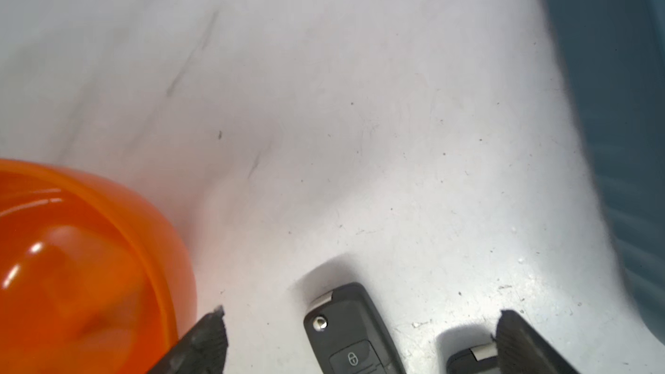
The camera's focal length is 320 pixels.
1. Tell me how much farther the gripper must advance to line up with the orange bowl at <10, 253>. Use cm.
3.4 centimetres
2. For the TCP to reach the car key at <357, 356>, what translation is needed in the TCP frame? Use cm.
Right by 0.3 centimetres, then down by 6.0 centimetres, then forward by 2.7 centimetres
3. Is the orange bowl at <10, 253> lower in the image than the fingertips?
No
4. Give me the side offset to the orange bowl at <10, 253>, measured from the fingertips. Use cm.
Left by 14.0 centimetres
